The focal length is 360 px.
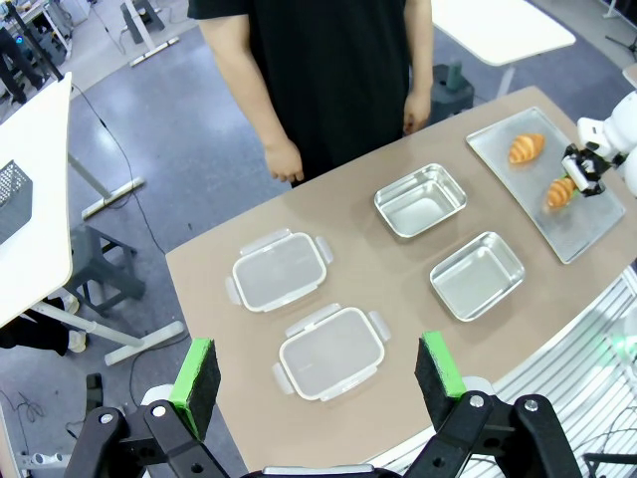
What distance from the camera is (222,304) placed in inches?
29.40

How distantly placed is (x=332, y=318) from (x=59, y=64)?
14.769 ft

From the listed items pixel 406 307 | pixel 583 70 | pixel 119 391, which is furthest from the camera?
pixel 583 70

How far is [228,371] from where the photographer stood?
68.6 cm

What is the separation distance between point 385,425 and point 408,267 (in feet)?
1.064

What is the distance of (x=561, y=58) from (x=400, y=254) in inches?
109.01

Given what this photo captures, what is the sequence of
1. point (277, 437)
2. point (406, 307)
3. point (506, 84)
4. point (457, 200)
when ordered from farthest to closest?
point (506, 84)
point (457, 200)
point (406, 307)
point (277, 437)

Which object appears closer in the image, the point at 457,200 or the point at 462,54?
the point at 457,200

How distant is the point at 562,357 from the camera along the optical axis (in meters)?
0.731

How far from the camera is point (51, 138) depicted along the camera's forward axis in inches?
43.45

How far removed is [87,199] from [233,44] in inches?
80.94

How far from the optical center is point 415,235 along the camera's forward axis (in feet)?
2.506

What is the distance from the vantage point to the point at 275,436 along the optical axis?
0.626 m

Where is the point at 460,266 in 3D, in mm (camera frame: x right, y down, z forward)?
(299, 46, 721)

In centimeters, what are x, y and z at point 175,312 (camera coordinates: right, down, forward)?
(-71.8, 34.0, 170.1)

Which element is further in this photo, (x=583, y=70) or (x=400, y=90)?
(x=583, y=70)

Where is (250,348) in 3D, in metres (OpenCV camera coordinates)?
(-0.138, 0.210, 0.703)

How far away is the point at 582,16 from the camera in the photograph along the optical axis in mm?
2482

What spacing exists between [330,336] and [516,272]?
40.5cm

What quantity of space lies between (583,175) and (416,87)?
0.487 meters

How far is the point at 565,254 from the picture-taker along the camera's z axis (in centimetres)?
70.4

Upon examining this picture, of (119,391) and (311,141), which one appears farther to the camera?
(119,391)

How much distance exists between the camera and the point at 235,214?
74.05 inches
